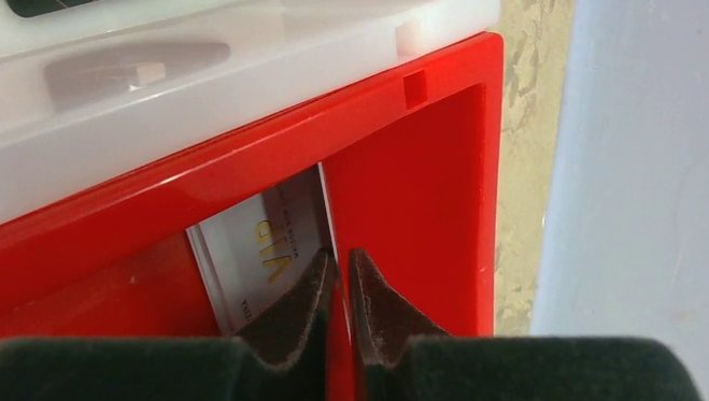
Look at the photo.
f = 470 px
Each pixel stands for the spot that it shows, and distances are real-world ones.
The distance from pixel <188, 297> to pixel <511, 128> is 217 mm.
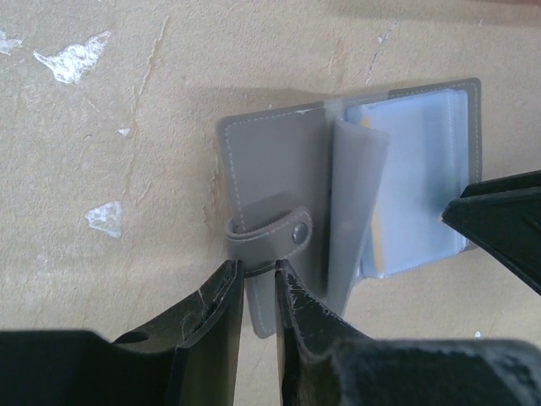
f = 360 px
The distance from pixel <259, 285> to pixel <166, 90> is 97 mm.
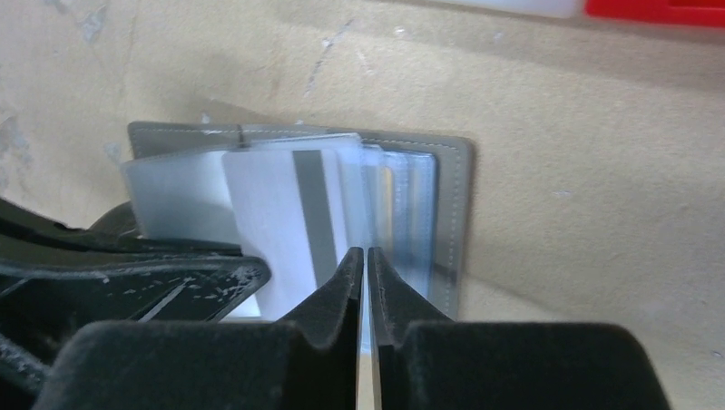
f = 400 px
The distance from pixel <99, 106> to pixel <629, 123> is 260 mm.
